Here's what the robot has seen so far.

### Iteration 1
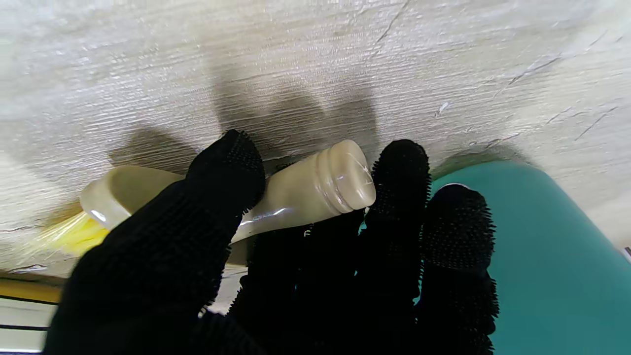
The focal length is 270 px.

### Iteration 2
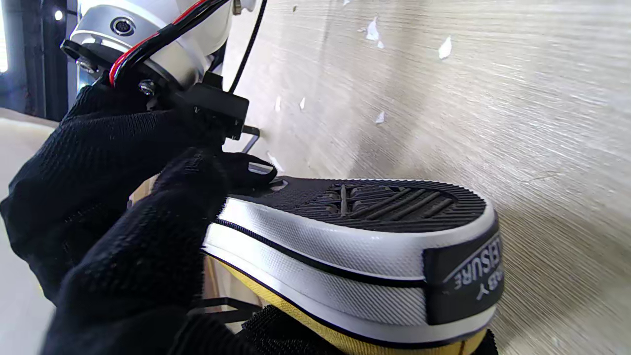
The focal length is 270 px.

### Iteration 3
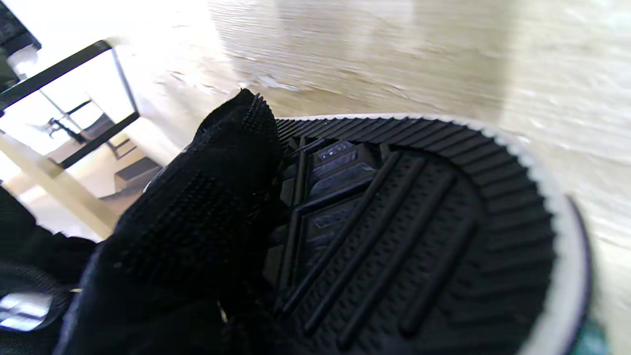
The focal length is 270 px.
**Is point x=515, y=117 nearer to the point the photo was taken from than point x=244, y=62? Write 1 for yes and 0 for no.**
1

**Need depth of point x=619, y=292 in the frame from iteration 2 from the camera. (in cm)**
8.8

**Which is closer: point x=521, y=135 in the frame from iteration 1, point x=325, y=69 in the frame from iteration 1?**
point x=325, y=69 in the frame from iteration 1

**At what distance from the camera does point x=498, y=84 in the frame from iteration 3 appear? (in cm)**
9.8

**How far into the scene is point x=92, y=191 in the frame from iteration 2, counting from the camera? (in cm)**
13.8

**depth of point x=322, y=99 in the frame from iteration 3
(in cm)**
16.5

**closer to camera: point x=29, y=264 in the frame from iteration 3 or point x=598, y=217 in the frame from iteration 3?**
point x=598, y=217 in the frame from iteration 3

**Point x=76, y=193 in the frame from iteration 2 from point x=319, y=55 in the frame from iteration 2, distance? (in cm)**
23.7

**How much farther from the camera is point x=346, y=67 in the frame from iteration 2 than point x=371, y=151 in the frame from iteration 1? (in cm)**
12.0

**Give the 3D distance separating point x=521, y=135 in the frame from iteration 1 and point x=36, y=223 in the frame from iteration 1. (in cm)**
22.5

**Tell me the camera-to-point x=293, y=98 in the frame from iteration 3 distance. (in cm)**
18.3

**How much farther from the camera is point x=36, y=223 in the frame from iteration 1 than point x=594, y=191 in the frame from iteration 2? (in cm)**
2.1

